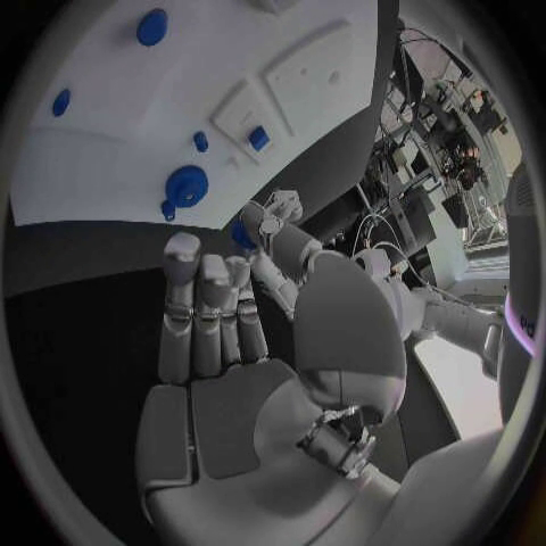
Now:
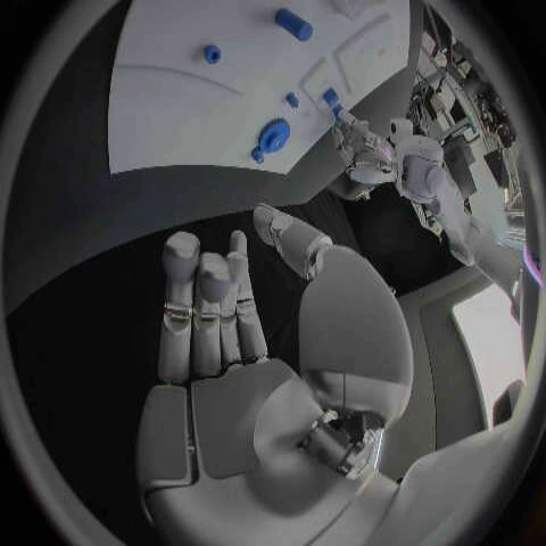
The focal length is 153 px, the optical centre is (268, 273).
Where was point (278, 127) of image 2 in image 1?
[189, 177]
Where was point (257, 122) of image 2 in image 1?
[160, 170]
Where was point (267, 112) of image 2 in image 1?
[171, 157]
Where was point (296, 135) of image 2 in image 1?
[218, 188]
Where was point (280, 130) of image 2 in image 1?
[192, 180]
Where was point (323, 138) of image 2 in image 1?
[262, 190]
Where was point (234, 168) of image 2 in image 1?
[147, 223]
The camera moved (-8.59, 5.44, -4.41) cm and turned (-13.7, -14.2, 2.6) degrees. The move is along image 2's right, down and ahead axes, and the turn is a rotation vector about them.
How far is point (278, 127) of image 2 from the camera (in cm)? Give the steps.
Same point in image 1: (189, 177)
Lens distortion: too large to triangulate
Estimated depth ≈ 20.4 cm
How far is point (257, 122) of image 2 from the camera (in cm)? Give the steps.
Same point in image 1: (160, 170)
Lens distortion: too large to triangulate
Estimated depth ≈ 18.9 cm
